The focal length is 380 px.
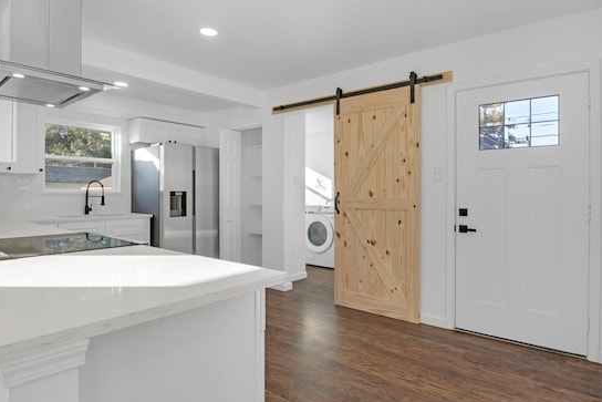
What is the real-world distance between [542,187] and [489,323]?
1137mm

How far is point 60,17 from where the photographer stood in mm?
1970

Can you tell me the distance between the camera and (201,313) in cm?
127

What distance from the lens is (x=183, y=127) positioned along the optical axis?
18.0 ft

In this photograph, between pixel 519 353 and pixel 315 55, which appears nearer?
pixel 519 353

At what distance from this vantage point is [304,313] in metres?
3.60

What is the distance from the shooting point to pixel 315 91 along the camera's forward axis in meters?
4.14

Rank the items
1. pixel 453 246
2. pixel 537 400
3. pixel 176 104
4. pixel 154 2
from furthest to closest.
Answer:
pixel 176 104, pixel 453 246, pixel 154 2, pixel 537 400

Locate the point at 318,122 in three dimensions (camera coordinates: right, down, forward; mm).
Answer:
(275, -1273, 6112)

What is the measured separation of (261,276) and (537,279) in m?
2.44

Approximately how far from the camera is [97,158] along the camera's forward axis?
4791 millimetres

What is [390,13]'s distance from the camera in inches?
105

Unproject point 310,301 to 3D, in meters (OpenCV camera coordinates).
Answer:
(0.10, 1.07, 4.01)

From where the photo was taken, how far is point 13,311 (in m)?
0.91

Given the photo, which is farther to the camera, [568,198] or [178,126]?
[178,126]

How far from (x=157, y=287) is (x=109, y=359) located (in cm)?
23

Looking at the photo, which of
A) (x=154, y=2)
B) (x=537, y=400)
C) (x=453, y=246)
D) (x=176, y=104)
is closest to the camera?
(x=537, y=400)

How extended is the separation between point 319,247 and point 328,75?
2.83 metres

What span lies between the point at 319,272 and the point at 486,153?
313 centimetres

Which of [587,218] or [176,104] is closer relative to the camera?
[587,218]

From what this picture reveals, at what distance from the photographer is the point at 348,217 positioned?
3.85 meters

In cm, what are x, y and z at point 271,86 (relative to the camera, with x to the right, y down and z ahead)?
(-35, -135, 448)

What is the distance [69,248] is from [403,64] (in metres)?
3.04
